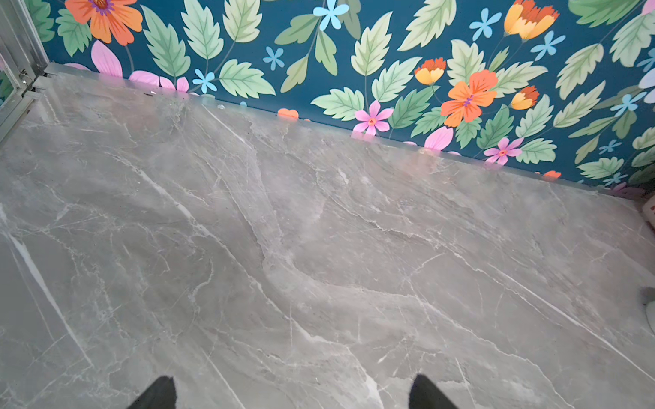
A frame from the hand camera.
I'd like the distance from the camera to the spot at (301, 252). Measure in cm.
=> 30.4 cm
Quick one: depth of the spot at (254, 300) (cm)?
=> 25.9 cm
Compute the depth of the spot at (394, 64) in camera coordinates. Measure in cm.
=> 41.5 cm
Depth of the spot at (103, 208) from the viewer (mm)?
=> 258 mm
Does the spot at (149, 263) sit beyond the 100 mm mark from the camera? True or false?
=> True
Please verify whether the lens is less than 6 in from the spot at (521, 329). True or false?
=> False
